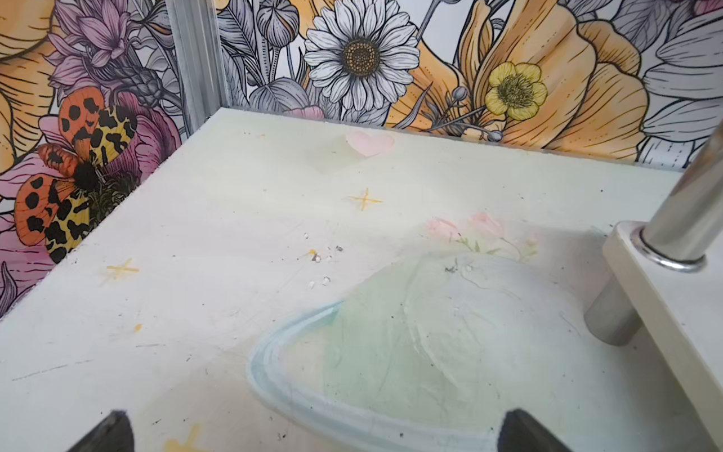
Question: distance the spot at (688, 305) and the spot at (612, 390)
Use millimeters.
Answer: Roughly 66 millimetres in a straight line.

Question: what's the gap in depth from the spot at (612, 390) to the spot at (249, 245)
Use millimeters.
Answer: Roughly 57 millimetres farther from the camera.

Question: How far does the spot at (43, 419) lie from the point of view of this shot in millimeters?
Answer: Roughly 180 millimetres from the viewpoint.

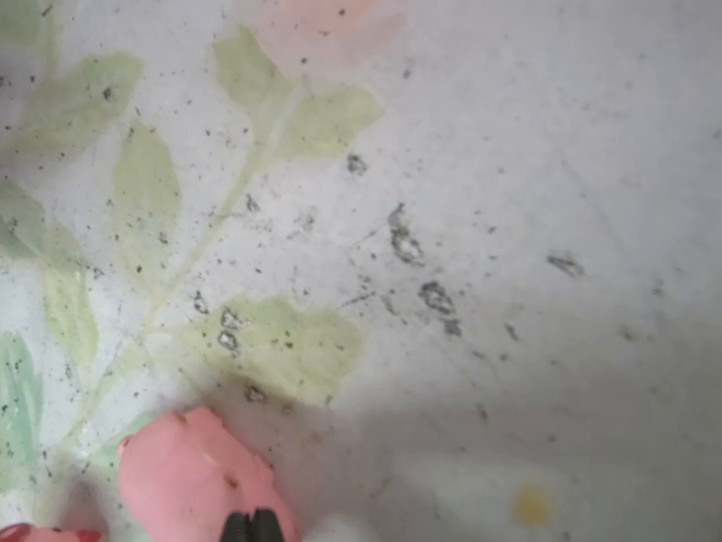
Question: distance the spot at (327, 441) and the spot at (100, 188)
Use millimeters.
Answer: Roughly 101 millimetres in a straight line.

Question: what's the gap in depth from the spot at (485, 385) to the spot at (100, 188)
Use millimeters.
Answer: Roughly 20 millimetres farther from the camera.

Question: How far does the spot at (706, 111) lie from the point of view of this shot in millimeters?
Answer: Roughly 111 millimetres from the viewpoint.

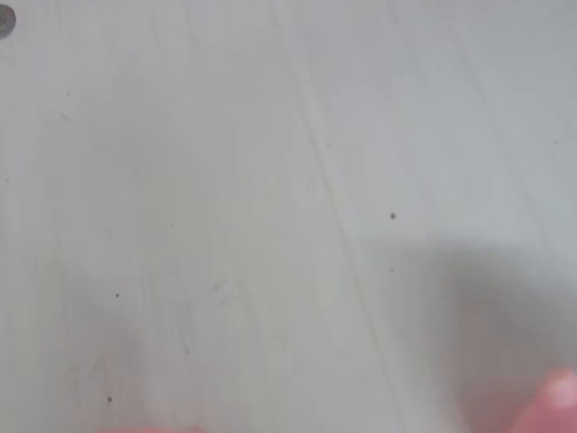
Question: distance the spot at (455, 329) and the spot at (86, 176)
Use millimeters.
Answer: Roughly 90 millimetres in a straight line.

Question: How far does the spot at (26, 128) lie from the point of view of this shot in millimeters?
Answer: Roughly 126 millimetres from the viewpoint.

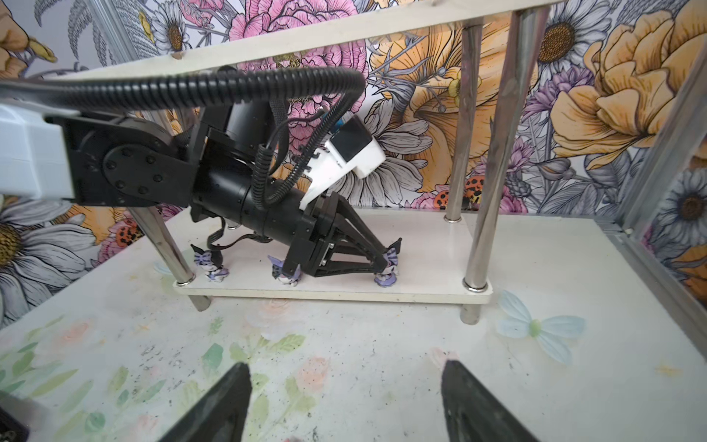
Question: distance the spot at (564, 360) and the spot at (148, 353)
Use millimeters.
Answer: Roughly 600 millimetres in a straight line.

Question: How far does the spot at (372, 328) lie from the point of view of this shot in millimeters?
Answer: Roughly 381 millimetres from the viewpoint.

